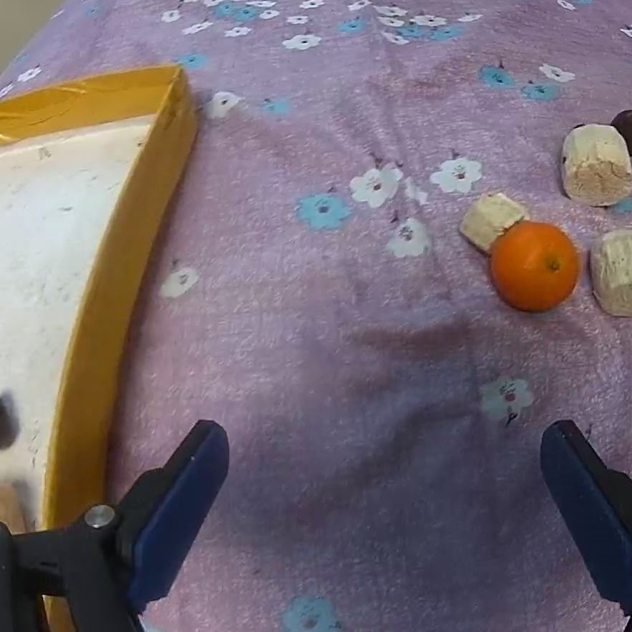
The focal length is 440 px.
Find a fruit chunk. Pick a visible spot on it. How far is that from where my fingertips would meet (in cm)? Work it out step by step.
Where the fingertips would meet: pixel (381, 418), depth ≈ 13.1 cm
Fruit chunk: pixel (495, 212), depth ≈ 17.1 cm
Ahead = object depth - fingertip depth = 17.1 - 13.1 = 4.0 cm
Right of the fingertips ≈ 4.6 cm
Down from the fingertips ≈ -7.1 cm
Straight-line distance = sqrt(ahead^2 + right^2 + down^2) = sqrt(4.0^2 + 4.6^2 + (-7.1)^2) = 9.4 cm
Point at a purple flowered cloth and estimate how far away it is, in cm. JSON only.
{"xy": [383, 574], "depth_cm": 12.7}
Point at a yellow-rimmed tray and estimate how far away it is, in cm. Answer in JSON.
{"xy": [22, 222], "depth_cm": 19.2}
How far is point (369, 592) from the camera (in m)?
0.124
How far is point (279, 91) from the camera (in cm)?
24.0
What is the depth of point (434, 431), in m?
0.151
